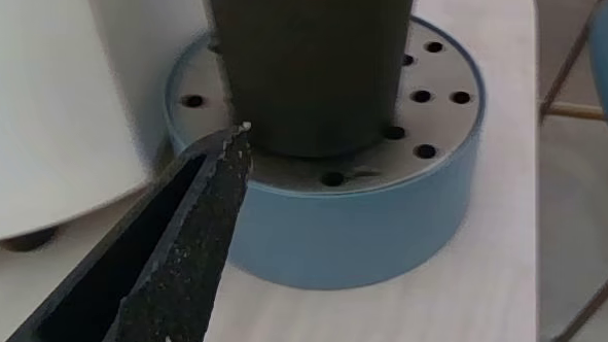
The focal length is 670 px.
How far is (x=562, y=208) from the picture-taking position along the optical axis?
1.245m

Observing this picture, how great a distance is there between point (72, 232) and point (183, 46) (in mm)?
87

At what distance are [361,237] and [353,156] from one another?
0.031 metres

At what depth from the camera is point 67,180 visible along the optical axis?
267mm

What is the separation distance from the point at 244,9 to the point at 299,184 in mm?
64

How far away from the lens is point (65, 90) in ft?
0.809

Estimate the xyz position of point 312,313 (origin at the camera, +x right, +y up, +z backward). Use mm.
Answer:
(4, -54, -258)

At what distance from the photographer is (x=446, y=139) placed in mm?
259

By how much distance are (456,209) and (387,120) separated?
1.94 inches

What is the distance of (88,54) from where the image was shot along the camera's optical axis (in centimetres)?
24.4

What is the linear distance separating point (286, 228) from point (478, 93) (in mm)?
101

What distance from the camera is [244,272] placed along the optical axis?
273mm

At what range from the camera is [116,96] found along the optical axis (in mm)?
258

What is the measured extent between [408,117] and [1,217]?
0.156 meters

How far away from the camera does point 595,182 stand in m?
1.286

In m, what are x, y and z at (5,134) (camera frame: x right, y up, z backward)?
(-0.098, 0.012, -0.248)

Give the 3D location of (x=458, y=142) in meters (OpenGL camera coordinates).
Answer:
(0.061, 0.011, -0.257)

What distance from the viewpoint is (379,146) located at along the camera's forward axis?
0.257m
